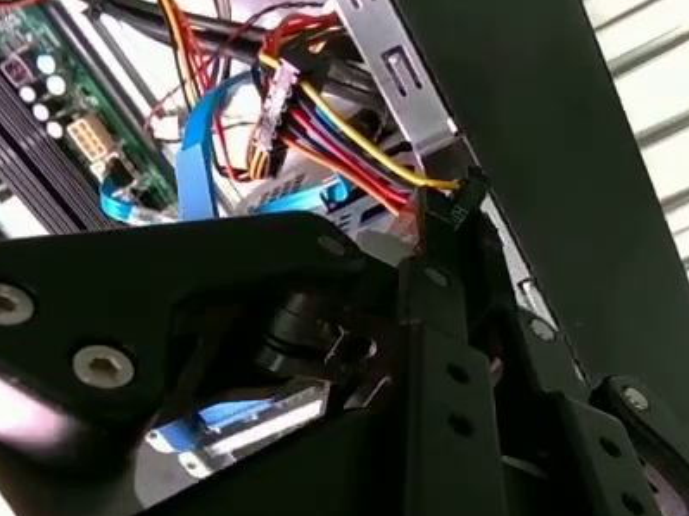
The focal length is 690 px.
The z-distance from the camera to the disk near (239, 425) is 23.7cm.
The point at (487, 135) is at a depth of 16.3cm.
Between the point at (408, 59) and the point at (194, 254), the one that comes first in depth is the point at (194, 254).
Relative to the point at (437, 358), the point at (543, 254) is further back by 8.2cm.
